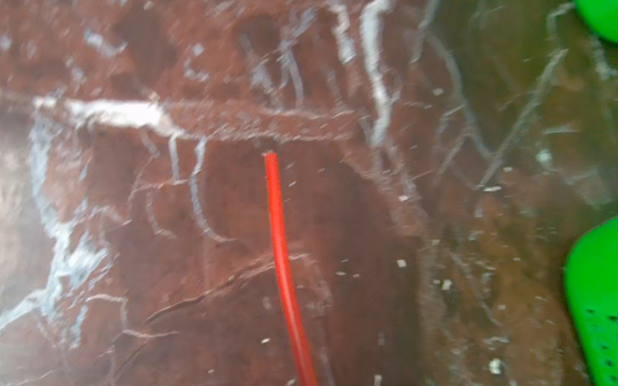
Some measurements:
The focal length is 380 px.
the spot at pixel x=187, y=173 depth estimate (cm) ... 16.0
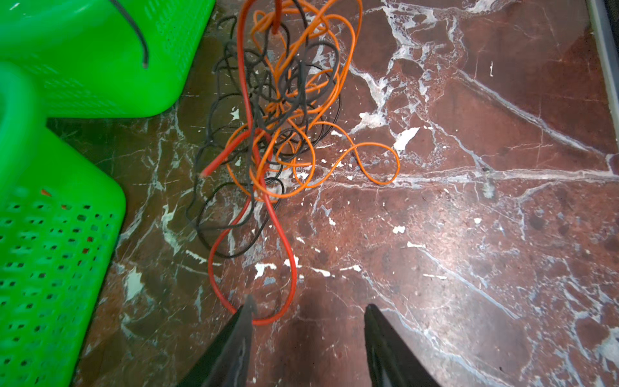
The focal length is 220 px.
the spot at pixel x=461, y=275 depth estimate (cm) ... 14.6
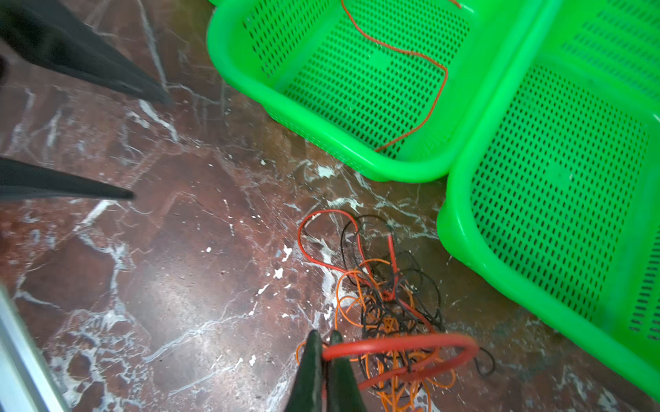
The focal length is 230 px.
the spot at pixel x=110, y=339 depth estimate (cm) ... 22.7
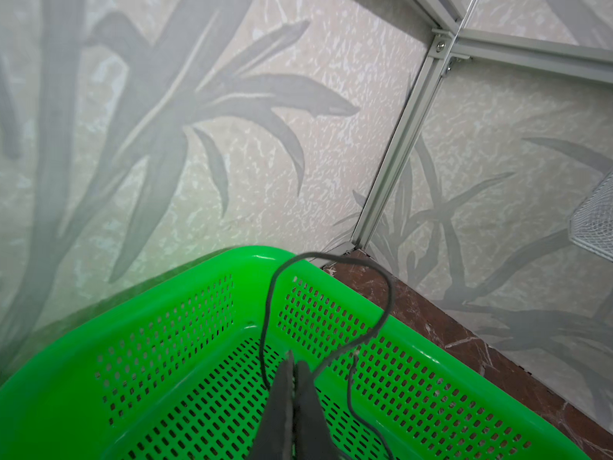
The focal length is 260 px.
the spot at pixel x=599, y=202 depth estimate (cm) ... 30.4
